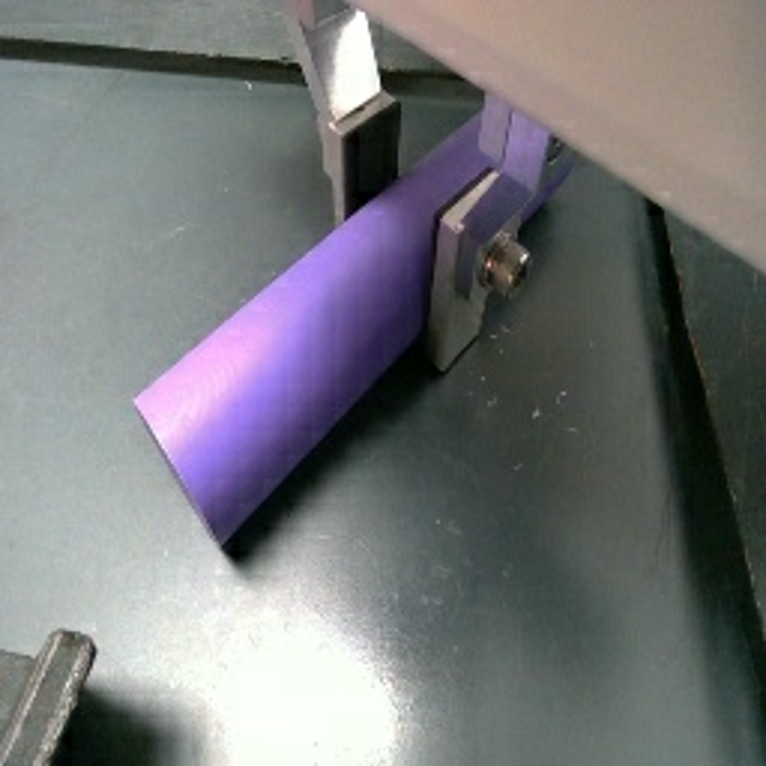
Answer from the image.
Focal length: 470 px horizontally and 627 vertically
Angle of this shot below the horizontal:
51°
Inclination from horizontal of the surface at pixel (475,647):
0°
